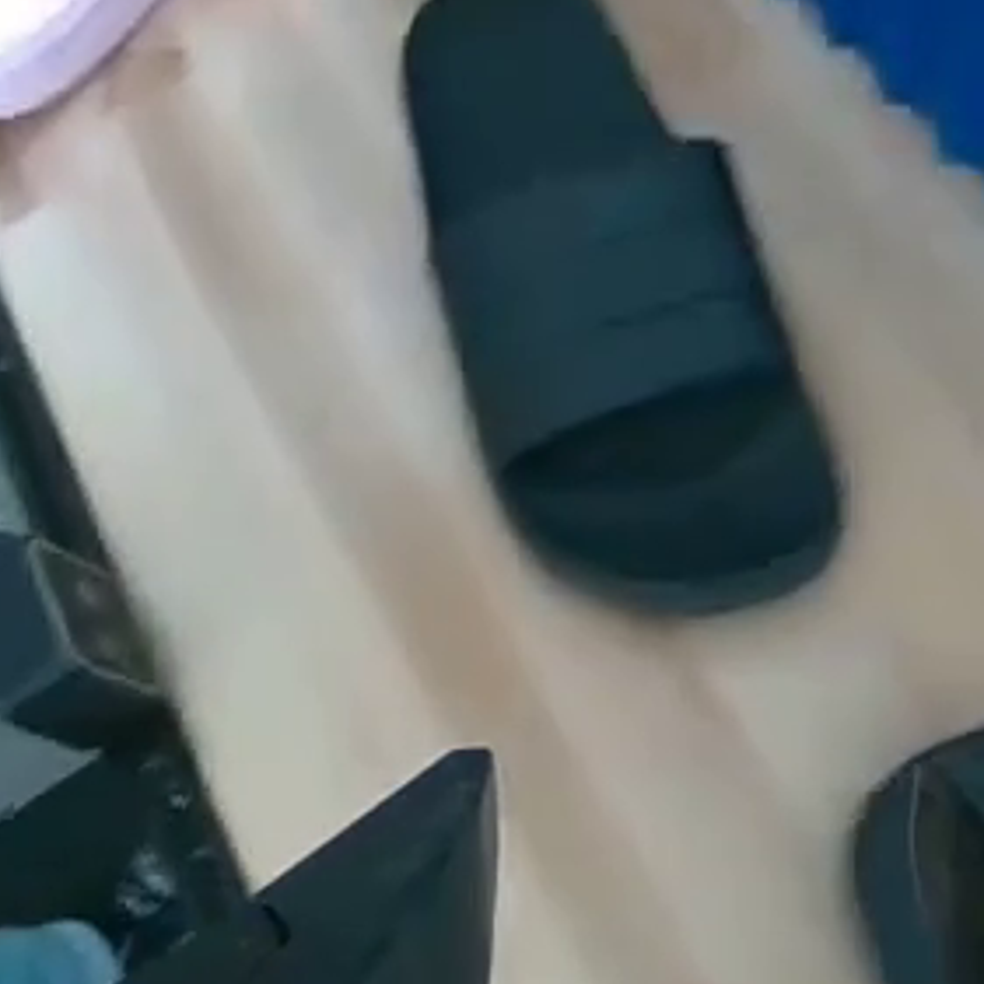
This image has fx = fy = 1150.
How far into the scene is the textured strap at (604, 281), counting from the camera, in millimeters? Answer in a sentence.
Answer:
Measured from the camera, the textured strap at (604, 281) is 297mm away.
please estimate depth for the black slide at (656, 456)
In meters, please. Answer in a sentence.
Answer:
The estimated depth of the black slide at (656, 456) from the camera is 0.302m.
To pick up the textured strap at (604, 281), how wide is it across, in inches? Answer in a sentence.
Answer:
The breadth of the textured strap at (604, 281) is about 3.2in.
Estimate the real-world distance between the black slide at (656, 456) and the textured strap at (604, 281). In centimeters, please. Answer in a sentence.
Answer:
The 3D distance between the black slide at (656, 456) and the textured strap at (604, 281) comes to 4.7cm.
